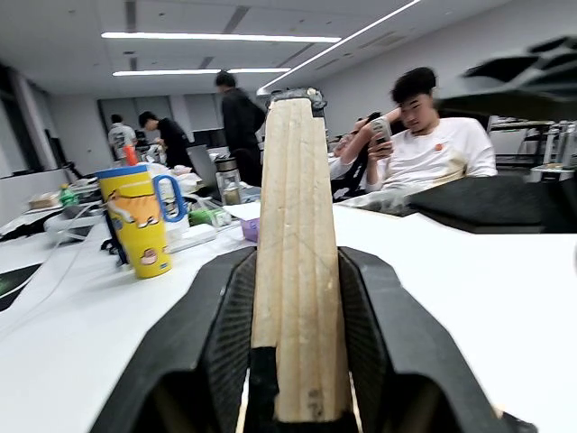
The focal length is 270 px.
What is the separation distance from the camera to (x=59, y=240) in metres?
0.835

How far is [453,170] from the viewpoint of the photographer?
3.985 ft

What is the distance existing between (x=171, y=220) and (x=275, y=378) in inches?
22.06

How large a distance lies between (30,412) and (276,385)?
1.115 ft

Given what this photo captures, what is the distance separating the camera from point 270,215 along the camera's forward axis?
0.097m

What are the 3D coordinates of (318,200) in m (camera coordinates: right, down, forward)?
(0.009, -0.013, 0.097)

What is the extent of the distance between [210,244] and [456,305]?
20.85 inches

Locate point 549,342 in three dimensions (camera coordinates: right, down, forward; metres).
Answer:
(0.242, 0.100, 0.257)

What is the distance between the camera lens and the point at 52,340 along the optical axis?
0.371m

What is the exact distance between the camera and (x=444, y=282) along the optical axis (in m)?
0.375

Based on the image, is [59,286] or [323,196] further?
[59,286]

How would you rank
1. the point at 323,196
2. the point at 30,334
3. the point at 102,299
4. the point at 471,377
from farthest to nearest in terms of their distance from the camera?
the point at 102,299 → the point at 30,334 → the point at 323,196 → the point at 471,377

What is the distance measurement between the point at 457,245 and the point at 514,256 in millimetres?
80

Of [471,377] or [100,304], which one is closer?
[471,377]

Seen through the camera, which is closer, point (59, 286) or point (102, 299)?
point (102, 299)

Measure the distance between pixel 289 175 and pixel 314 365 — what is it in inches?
2.60

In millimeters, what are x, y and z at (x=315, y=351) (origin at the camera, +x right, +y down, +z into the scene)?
(6, 31, 74)

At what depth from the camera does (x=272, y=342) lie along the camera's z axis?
77 millimetres

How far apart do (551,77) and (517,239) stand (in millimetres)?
454

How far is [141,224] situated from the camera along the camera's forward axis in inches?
19.61

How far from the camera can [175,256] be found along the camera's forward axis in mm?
625

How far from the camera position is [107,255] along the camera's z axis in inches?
27.39

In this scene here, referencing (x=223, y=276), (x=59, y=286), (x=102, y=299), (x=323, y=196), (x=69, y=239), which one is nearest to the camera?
(x=223, y=276)
